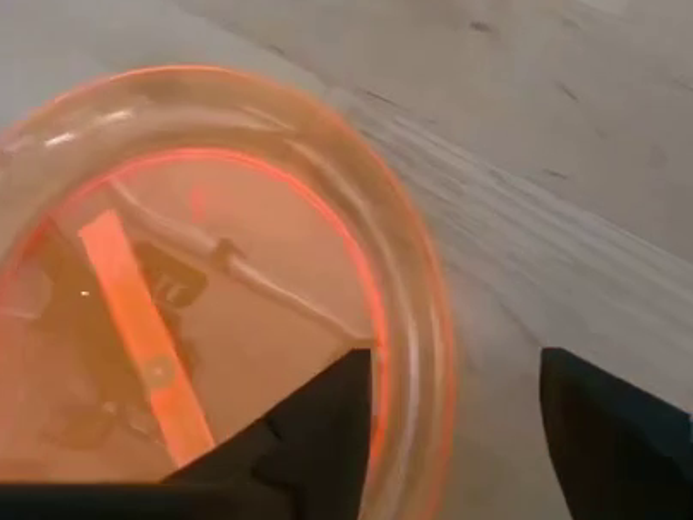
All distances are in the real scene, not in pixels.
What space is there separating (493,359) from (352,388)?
49 mm

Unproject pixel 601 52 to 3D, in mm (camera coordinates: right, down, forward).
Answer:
(62, -50, 128)

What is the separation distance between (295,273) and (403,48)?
6.5 centimetres

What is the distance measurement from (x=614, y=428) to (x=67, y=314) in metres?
0.14

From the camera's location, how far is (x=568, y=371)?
89mm

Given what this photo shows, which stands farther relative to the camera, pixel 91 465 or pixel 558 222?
pixel 91 465

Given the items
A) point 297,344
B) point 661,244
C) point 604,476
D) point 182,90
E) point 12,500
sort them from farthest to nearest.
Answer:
point 182,90, point 297,344, point 661,244, point 604,476, point 12,500

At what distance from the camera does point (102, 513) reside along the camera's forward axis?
3.5cm

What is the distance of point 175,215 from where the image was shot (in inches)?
6.08

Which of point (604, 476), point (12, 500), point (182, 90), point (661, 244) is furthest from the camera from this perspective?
point (182, 90)

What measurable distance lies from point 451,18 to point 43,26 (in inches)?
5.15

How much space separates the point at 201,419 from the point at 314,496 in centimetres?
8.3

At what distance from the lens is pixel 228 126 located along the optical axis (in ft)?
0.51

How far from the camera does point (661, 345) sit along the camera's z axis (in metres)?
0.11

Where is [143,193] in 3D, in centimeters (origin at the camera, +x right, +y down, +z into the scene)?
(-5.6, -1.8, 15.9)

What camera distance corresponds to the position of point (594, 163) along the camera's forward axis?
0.12 meters

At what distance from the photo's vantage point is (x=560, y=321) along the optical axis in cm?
11.8

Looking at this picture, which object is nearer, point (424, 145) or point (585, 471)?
point (585, 471)

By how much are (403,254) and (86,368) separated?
0.09 metres

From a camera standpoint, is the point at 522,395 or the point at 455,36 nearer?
the point at 522,395

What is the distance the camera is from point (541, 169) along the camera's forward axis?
0.13 meters

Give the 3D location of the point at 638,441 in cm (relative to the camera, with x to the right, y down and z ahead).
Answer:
(3.6, 2.3, 6.5)

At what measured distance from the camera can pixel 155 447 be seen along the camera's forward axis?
141 millimetres
